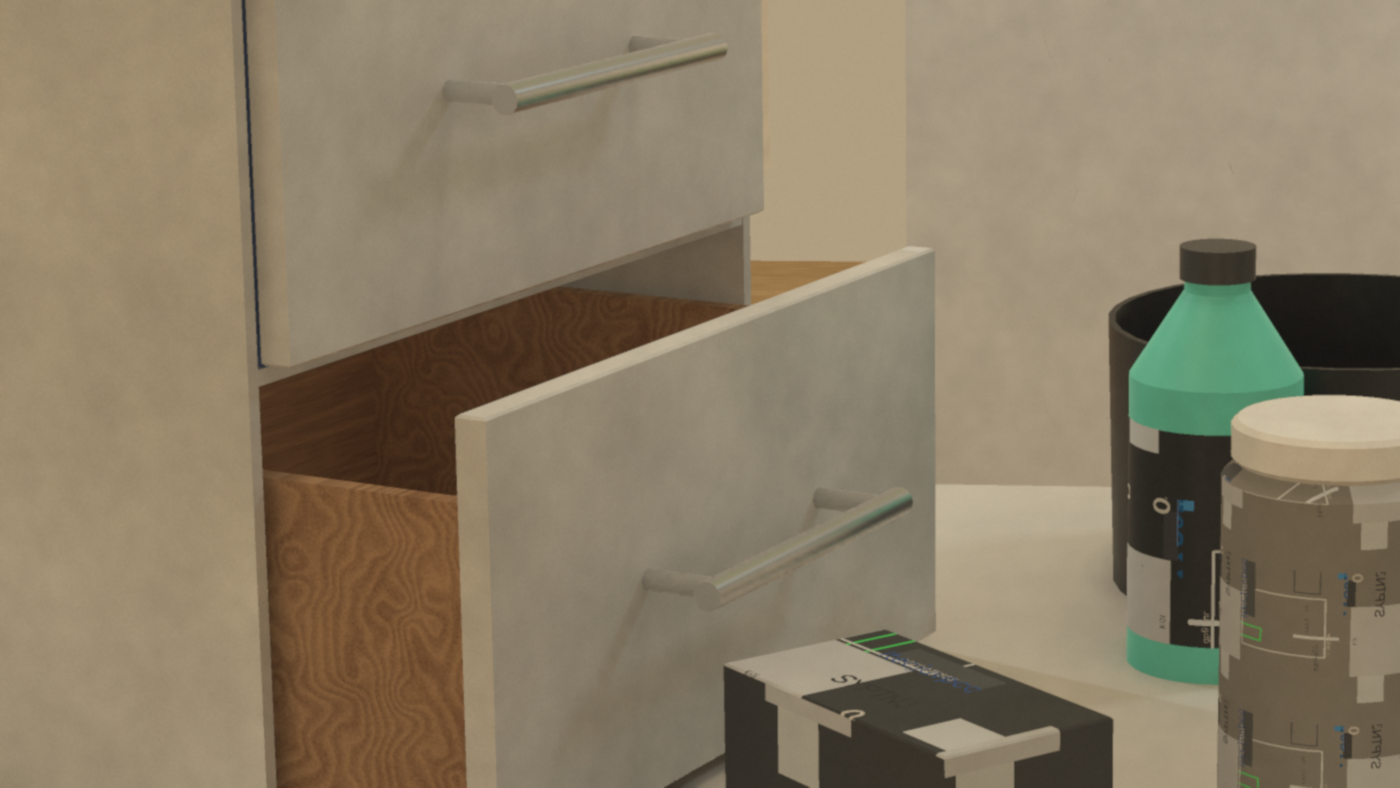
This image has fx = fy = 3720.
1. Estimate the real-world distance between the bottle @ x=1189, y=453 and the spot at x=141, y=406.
A straight line from the bottle @ x=1189, y=453 to the spot at x=141, y=406 would be 0.42 m long.
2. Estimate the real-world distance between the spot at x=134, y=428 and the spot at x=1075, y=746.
A straight line from the spot at x=134, y=428 to the spot at x=1075, y=746 would be 0.34 m long.
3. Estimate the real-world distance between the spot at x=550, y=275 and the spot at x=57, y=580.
A straight line from the spot at x=550, y=275 to the spot at x=57, y=580 would be 0.22 m long.
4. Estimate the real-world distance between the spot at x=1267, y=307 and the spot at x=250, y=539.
A straight line from the spot at x=1267, y=307 to the spot at x=250, y=539 would be 0.60 m long.
